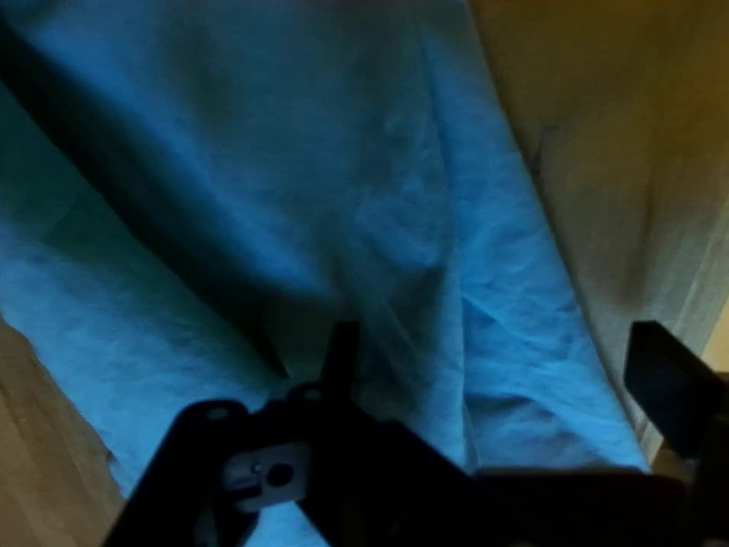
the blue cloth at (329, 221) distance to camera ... 15.2cm
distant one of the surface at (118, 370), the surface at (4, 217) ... the surface at (118, 370)
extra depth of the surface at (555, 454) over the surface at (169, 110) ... 4.3cm
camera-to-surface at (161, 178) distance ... 16.2cm
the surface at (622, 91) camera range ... 13.4cm
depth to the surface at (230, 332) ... 17.0cm
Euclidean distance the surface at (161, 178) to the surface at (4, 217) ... 4.2cm
